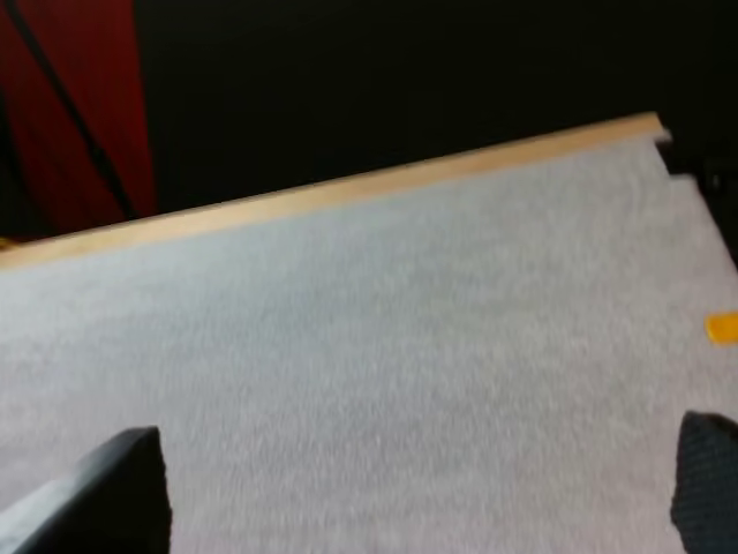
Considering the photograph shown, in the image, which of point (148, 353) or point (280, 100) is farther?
point (280, 100)

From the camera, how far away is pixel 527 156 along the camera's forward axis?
687mm

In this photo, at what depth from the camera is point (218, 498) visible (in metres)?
0.521

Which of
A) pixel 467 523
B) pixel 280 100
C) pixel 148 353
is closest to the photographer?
pixel 467 523

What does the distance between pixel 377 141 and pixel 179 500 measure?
790 millimetres

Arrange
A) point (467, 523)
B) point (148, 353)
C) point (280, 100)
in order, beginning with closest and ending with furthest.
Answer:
point (467, 523), point (148, 353), point (280, 100)

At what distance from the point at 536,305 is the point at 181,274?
35.2cm

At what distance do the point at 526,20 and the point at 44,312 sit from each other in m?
0.775

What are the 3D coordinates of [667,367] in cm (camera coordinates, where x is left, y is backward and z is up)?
(-20.2, -49.3, -5.6)

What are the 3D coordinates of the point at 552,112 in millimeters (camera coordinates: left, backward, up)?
(-281, -1131, 281)

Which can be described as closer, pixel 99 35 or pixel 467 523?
pixel 467 523

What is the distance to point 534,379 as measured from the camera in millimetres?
527

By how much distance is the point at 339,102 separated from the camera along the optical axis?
3.781 ft

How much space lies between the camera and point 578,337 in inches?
21.43

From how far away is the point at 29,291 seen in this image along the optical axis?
0.771 meters

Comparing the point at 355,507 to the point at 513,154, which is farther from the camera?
the point at 513,154

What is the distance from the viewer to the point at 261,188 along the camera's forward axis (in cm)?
130.2

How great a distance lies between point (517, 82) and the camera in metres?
1.106

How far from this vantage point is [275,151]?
4.066ft

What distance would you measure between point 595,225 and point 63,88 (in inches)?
41.44

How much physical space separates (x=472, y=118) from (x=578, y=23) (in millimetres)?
208

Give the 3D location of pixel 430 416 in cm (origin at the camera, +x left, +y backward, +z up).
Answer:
(-4.0, -53.0, -9.7)

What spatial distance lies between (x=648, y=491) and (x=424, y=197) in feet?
1.169
